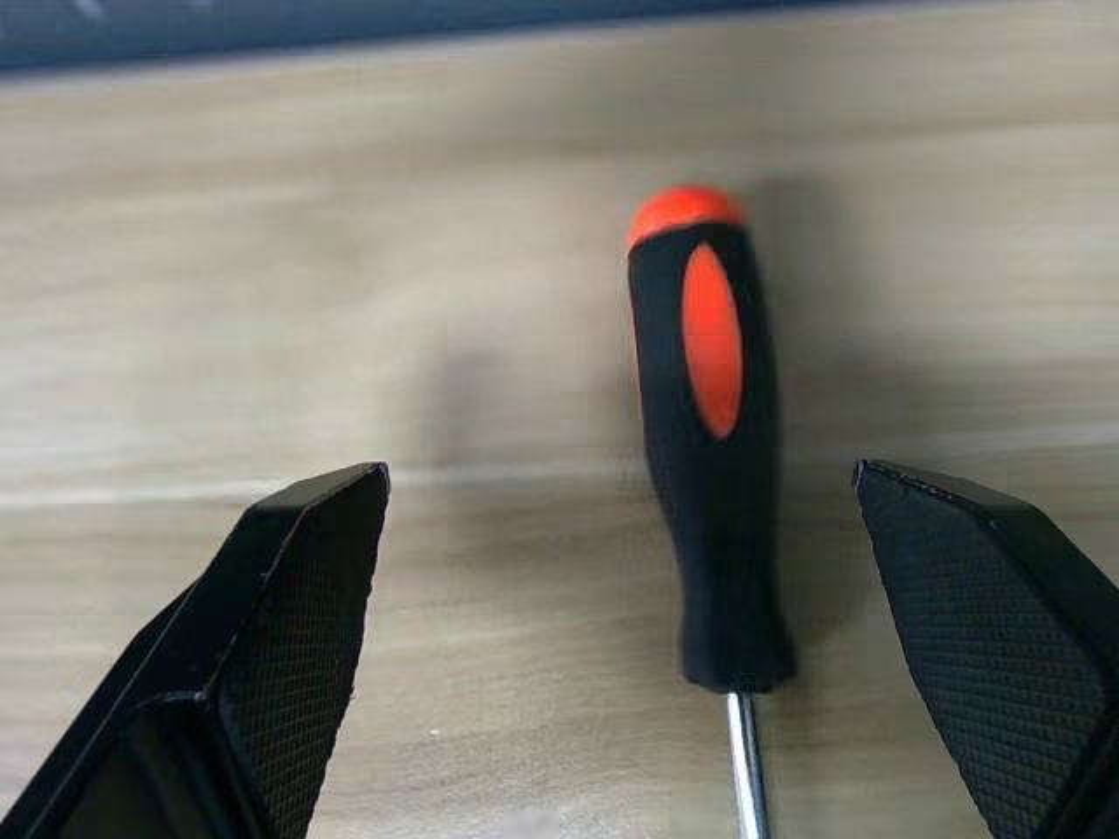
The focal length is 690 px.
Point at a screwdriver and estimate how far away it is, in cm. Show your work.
Pixel: (708, 436)
Edges: (666, 517), (776, 507)
Size in the image = √((776 − 666)² + (517 − 507)²) = 110 px
Real size ≈ 2.0 cm
Distance from the camera = focal length × real size ÷ size in the image = 690 × 2.0 ÷ 110 = 12.5 cm
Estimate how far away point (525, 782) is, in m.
0.121
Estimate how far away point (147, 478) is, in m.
0.143
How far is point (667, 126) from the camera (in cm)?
15.4
